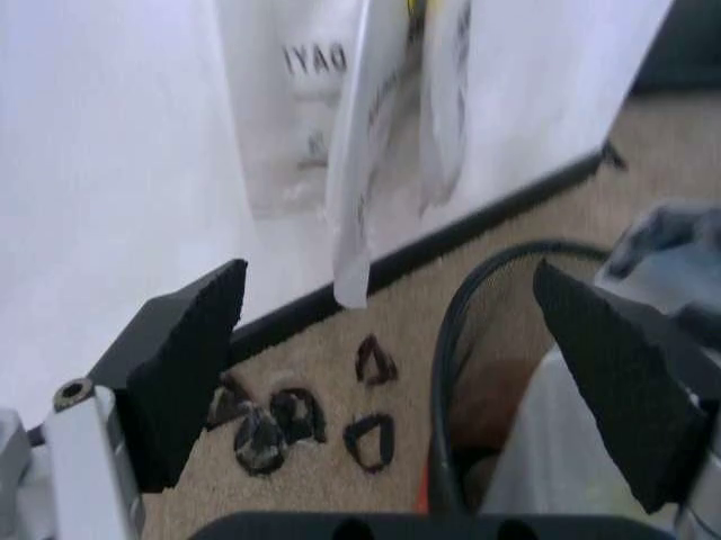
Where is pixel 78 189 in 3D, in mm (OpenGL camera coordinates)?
(-226, 48, -289)

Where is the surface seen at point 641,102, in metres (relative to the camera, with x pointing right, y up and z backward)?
(0.663, 0.296, -0.866)

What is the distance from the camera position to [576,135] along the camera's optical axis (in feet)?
2.066

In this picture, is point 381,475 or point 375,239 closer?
point 381,475

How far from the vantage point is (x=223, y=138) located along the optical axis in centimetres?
32.4

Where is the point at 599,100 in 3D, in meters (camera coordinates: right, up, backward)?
(0.395, 0.210, -0.605)

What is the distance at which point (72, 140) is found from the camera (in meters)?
0.269

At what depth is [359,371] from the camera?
0.511 metres

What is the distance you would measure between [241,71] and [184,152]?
7.9cm

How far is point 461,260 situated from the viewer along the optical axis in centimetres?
61.9

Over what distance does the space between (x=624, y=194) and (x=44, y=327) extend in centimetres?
90.5

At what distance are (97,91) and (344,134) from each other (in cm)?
18.2

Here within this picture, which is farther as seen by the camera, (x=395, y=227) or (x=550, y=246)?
(x=395, y=227)

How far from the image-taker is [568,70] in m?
0.516

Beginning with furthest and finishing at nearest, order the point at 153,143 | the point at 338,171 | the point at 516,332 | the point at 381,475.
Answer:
1. the point at 381,475
2. the point at 516,332
3. the point at 153,143
4. the point at 338,171

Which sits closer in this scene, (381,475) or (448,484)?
(448,484)

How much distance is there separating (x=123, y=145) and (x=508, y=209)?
57.5cm

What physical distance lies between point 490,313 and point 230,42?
26.1 cm

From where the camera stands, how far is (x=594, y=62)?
0.539 m

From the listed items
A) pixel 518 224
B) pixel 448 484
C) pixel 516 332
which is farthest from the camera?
pixel 518 224

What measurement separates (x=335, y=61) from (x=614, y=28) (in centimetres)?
45.1

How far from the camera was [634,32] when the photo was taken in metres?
0.544

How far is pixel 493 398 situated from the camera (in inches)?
15.23
